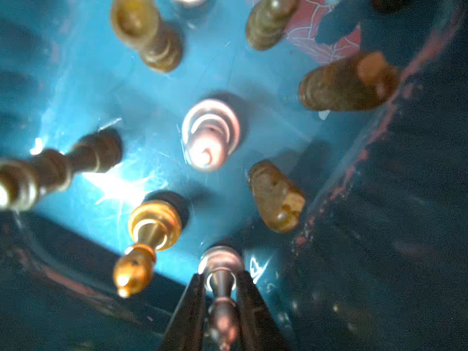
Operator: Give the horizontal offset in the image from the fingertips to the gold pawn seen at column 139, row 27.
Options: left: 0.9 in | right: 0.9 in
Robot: left: 0.9 in
